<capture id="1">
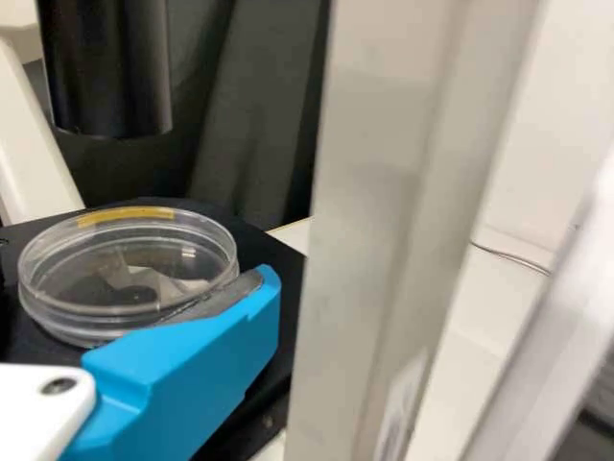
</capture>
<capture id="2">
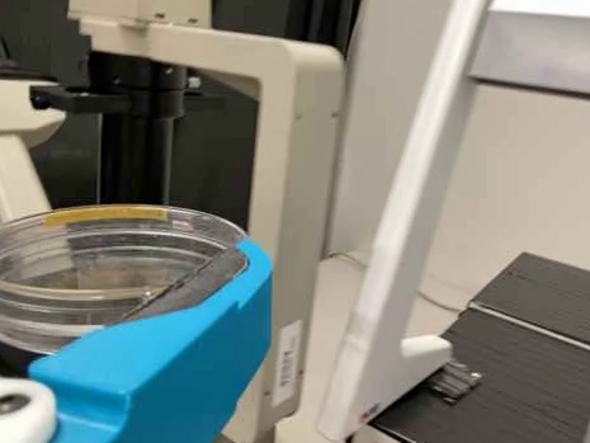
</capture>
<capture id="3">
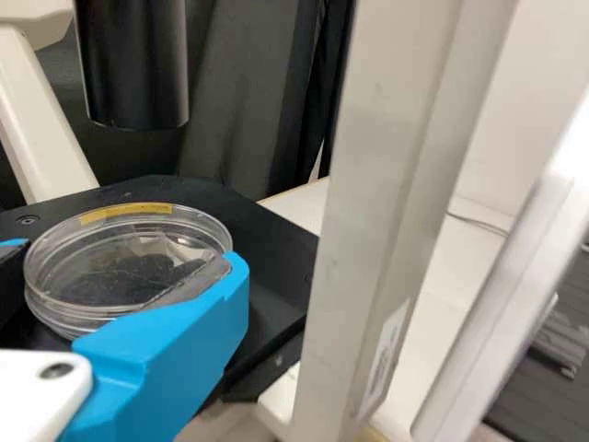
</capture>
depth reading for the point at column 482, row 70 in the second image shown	31.8 centimeters.
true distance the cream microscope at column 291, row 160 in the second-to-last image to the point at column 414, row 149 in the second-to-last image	8.0 centimeters.
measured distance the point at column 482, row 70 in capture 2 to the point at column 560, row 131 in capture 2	63.5 centimeters.
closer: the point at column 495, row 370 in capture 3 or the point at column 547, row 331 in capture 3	The point at column 495, row 370 in capture 3.
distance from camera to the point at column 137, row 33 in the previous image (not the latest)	34.5 centimeters.
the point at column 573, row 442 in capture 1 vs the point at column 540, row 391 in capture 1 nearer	The point at column 540, row 391 in capture 1.
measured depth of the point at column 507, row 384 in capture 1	13.0 centimeters.
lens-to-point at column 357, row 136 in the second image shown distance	111.8 centimeters.
